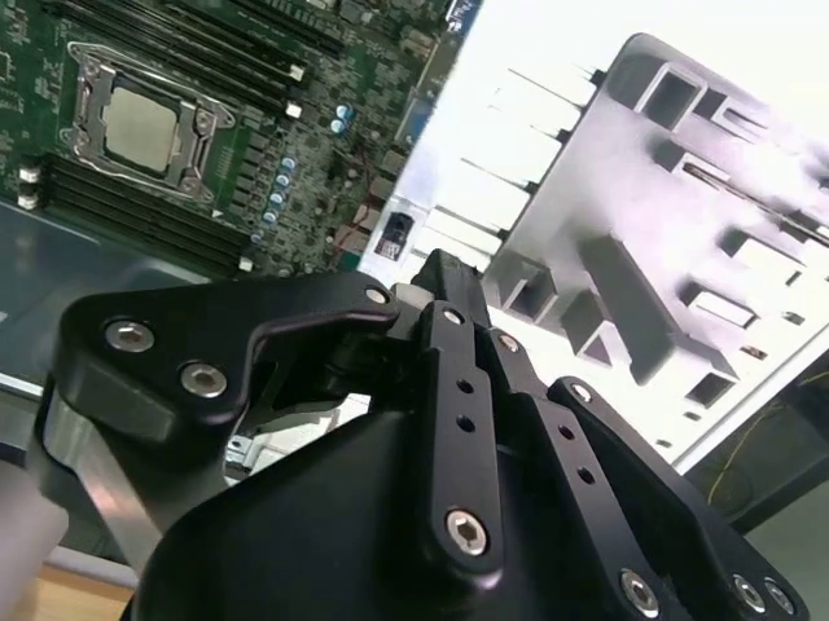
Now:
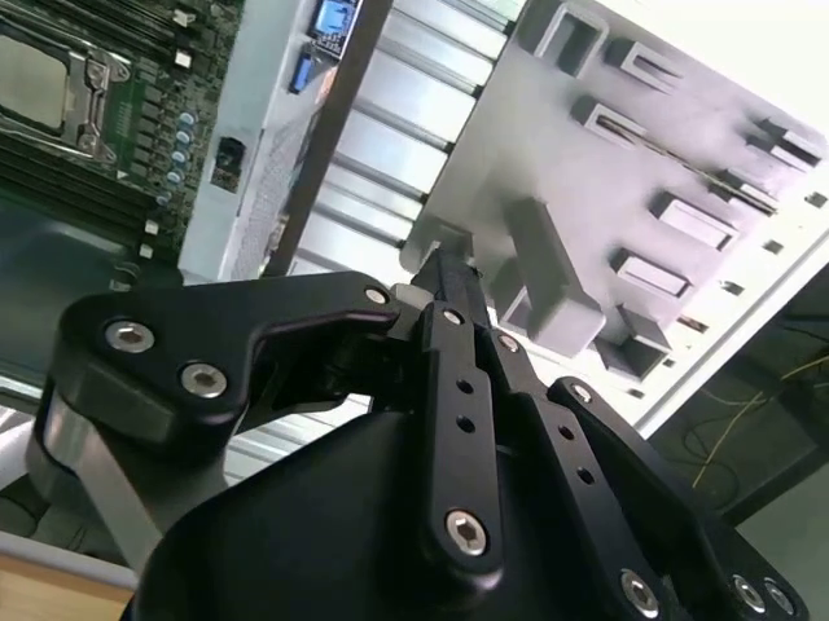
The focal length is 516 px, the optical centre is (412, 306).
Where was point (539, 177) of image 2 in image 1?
[618, 217]
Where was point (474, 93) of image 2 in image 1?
[560, 137]
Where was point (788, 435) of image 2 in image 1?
[804, 441]
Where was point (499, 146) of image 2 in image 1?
[582, 188]
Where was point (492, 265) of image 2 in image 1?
[566, 297]
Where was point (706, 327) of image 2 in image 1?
[765, 355]
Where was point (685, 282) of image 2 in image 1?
[753, 315]
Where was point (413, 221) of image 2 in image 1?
[492, 256]
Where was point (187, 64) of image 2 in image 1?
[297, 114]
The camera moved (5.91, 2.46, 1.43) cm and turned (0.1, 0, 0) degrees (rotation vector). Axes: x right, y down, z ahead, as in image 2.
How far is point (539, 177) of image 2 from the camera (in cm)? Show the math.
Match in image 1: (618, 217)
Lens distortion: small
Without the rotation = (618, 217) rotated by (-0.1, 0, 0) degrees = (618, 218)
Shift in x = 618 − 539 = 79 px
Pixels from centre = 618 − 412 = 206 px
Depth = (focal length × move right − pixels from centre × move ahead) / shift = (516 × 5.91 − 206 × 1.43) / 79 = (3049.56 − 294.58) / 79 = 2754.98 / 79 = 34.9 cm
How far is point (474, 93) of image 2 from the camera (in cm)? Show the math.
Match in image 1: (560, 137)
Lens distortion: small
Without the rotation = (560, 137) rotated by (-0.1, 0, 0) degrees = (560, 138)
Shift in x = 560 − 474 = 86 px
Pixels from centre = 560 − 412 = 148 px
Depth = (focal length × move right − pixels from centre × move ahead) / shift = (516 × 5.91 − 148 × 1.43) / 86 = (3049.56 − 211.64) / 86 = 2837.92 / 86 = 33.0 cm
